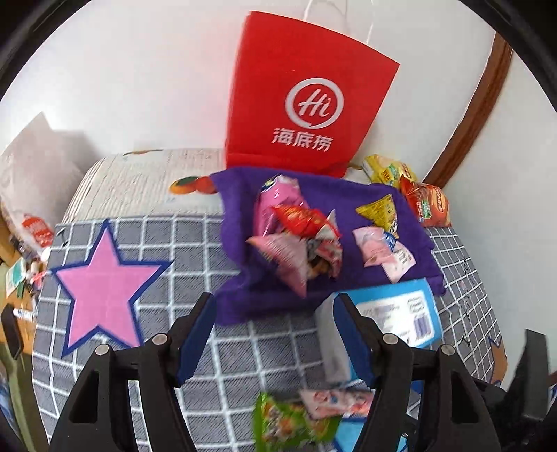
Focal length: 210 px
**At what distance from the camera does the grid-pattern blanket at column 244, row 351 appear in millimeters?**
196 mm

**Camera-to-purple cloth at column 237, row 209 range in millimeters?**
261 mm

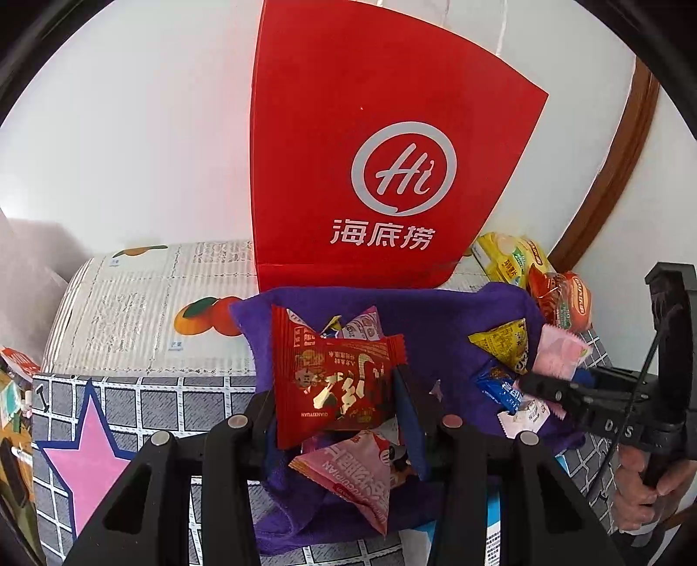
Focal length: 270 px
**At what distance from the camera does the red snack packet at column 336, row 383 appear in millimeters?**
98 mm

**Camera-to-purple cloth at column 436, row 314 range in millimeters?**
278 mm

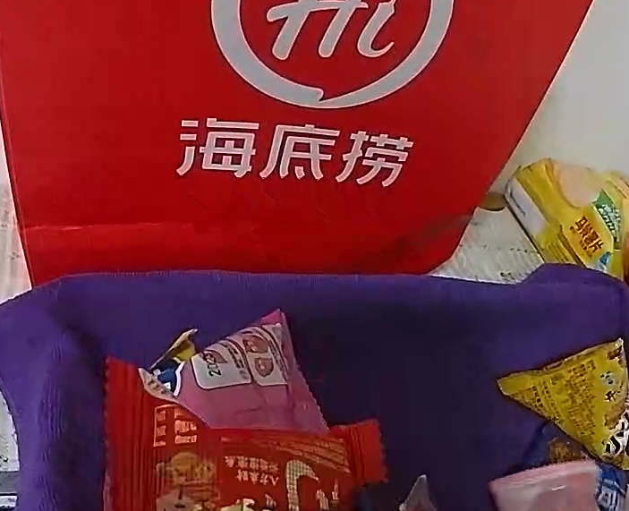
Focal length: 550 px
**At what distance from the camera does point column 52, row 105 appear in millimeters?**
172 mm

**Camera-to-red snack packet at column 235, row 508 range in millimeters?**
92 mm

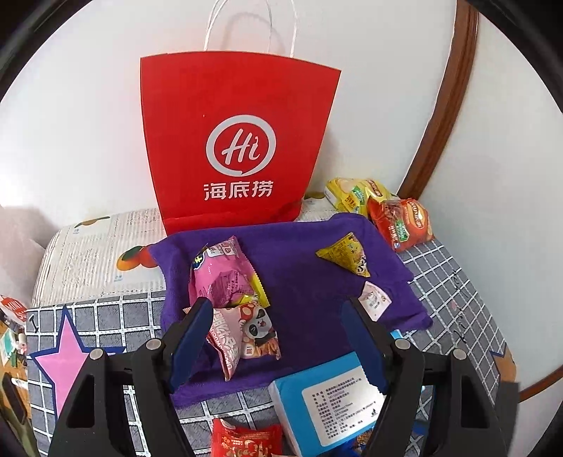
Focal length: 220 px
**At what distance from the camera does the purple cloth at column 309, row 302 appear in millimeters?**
283 mm

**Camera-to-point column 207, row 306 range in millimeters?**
101 mm

